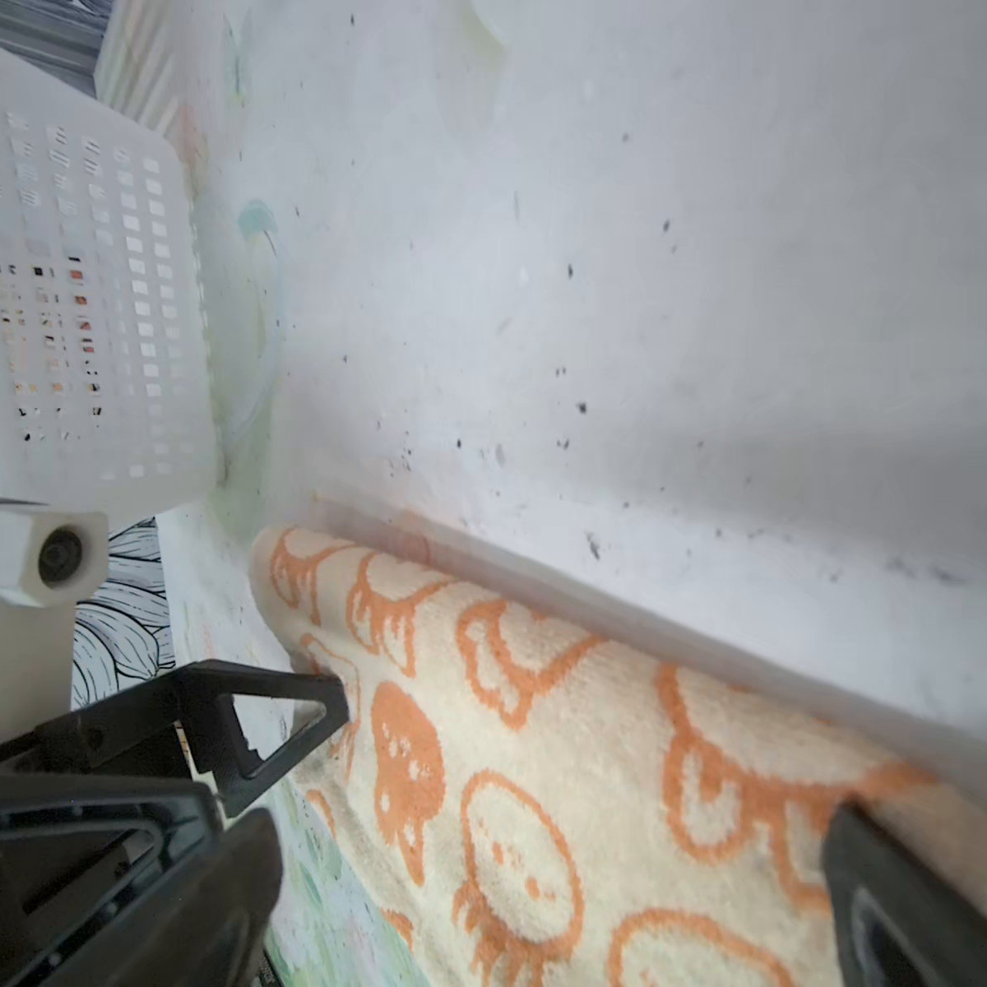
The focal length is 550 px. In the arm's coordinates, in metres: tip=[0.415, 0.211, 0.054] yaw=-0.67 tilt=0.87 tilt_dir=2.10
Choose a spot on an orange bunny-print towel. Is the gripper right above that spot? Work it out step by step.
Orange bunny-print towel: pixel (570, 803)
Going straight down, the gripper lands at: (649, 766)
Error right in the picture: about -0.022 m
Error up in the picture: about -0.019 m
Picture right, in the arm's axes = (cos(yaw), sin(yaw)) = (cos(-0.67), sin(-0.67)) = (0.784, -0.621)
Picture up, in the arm's axes = (-sin(yaw), cos(yaw)) = (0.621, 0.784)
Move = error right * picture right + error up * picture up = -0.022 * (0.784, -0.621) + (-0.019) * (0.621, 0.784) = (-0.029, -0.001) m
Target = tip + move = (0.415, 0.211) + (-0.029, -0.001) = (0.386, 0.210) m
Length of the move = sqrt((-0.029)^2 + (-0.001)^2) = 0.029 m
Lined up (within 0.02 m)? 0.029 >= 0.02, so no
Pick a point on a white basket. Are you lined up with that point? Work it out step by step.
White basket: pixel (54, 183)
Going straight down, the gripper lands at: (649, 766)
Error right in the picture: about -0.322 m
Error up in the picture: about 0.171 m
Picture right, in the arm's axes = (cos(yaw), sin(yaw)) = (cos(-0.67), sin(-0.67)) = (0.784, -0.621)
Picture up, in the arm's axes = (-sin(yaw), cos(yaw)) = (0.621, 0.784)
Move = error right * picture right + error up * picture up = -0.322 * (0.784, -0.621) + 0.171 * (0.621, 0.784) = (-0.146, 0.334) m
Target = tip + move = (0.415, 0.211) + (-0.146, 0.334) = (0.269, 0.545) m
Length of the move = sqrt((-0.146)^2 + 0.334^2) = 0.365 m
Lined up (within 0.02 m)? 0.365 >= 0.02, so no
